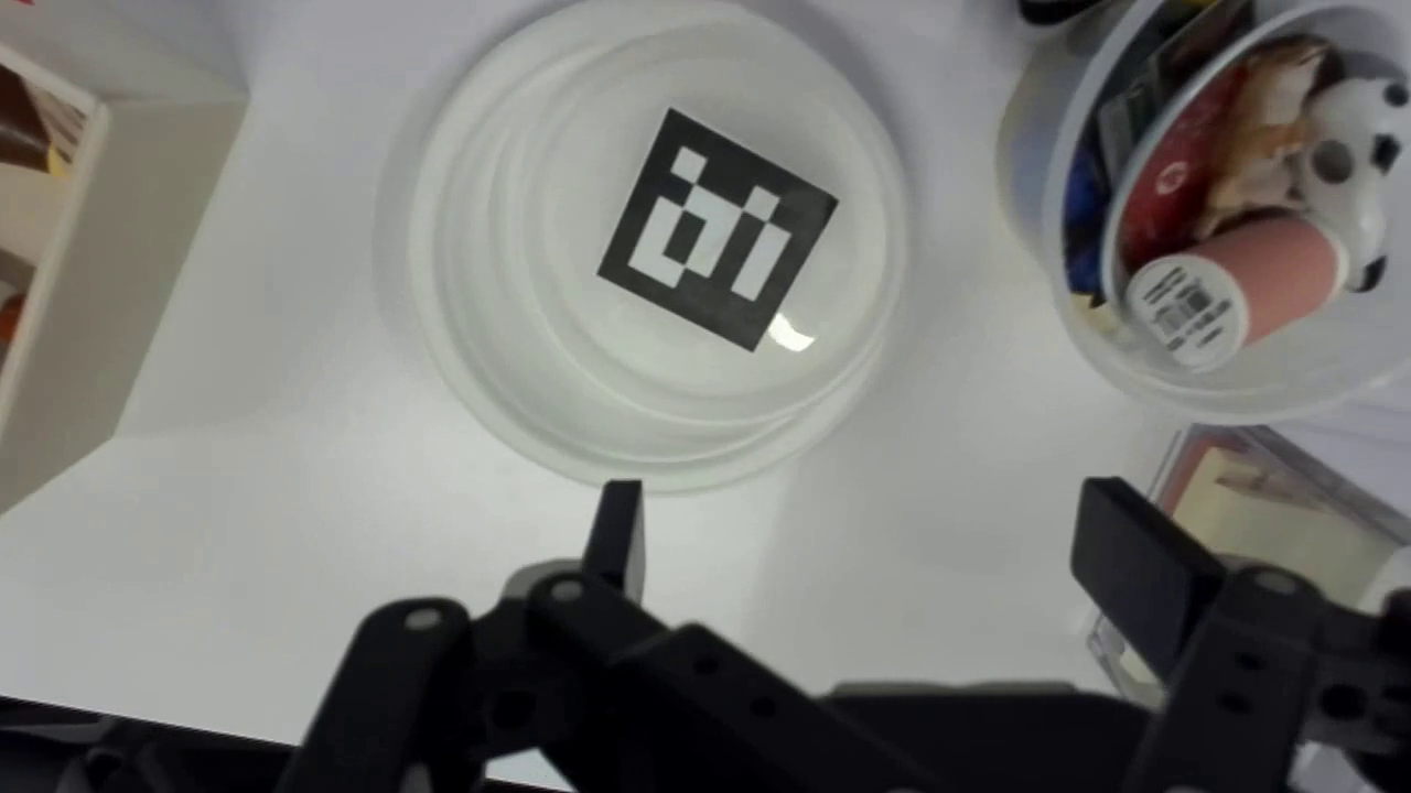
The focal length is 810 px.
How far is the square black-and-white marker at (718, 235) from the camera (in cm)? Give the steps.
True span ≈ 5.5 cm
Edge pixels: (633, 190), (796, 277)
Span in pixels = √((796 - 633)² + (277 - 190)²) = 185 px
Distance from the camera = focal length × true span / span in pixels = 810 × 5.5 / 185 = 24.1 cm
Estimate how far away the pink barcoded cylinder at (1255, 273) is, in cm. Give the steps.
True span ≈ 4.9 cm
Edge pixels: (1154, 333), (1329, 231)
Span in pixels = √((1329 - 1154)² + (333 - 231)²) = 203 px
Distance from the camera = focal length × true span / span in pixels = 810 × 4.9 / 203 = 19.6 cm
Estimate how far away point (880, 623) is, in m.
0.316
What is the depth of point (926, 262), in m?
0.257
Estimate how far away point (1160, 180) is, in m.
0.201
